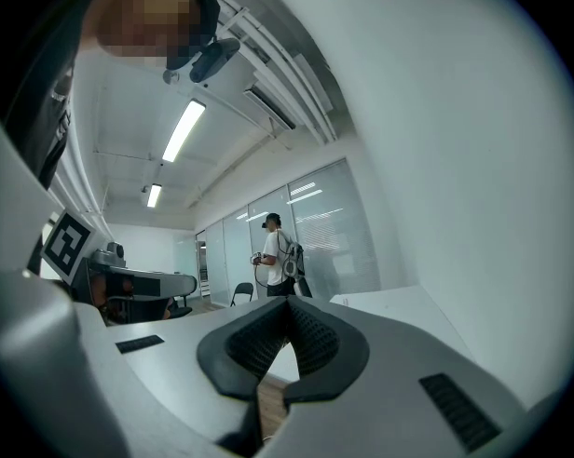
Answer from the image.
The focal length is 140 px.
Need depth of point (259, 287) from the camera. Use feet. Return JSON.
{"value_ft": 8.8}

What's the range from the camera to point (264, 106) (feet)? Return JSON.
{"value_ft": 4.7}

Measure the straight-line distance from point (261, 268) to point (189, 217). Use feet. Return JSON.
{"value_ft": 13.1}

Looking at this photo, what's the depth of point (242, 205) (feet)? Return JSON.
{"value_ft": 10.2}

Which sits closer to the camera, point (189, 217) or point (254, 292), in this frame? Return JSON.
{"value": "point (254, 292)"}

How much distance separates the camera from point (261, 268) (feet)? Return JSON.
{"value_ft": 8.8}

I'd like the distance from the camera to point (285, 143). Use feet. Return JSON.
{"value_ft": 8.3}

